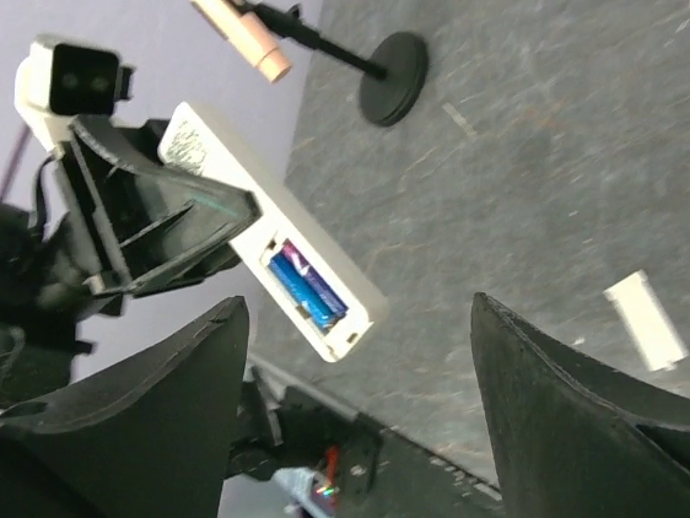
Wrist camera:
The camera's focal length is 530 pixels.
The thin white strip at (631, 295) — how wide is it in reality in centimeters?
Width-wise, the thin white strip at (631, 295) comes in at 2.5 centimetres.

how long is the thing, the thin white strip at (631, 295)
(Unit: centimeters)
The maximum extent of the thin white strip at (631, 295) is roughly 6.3 centimetres.

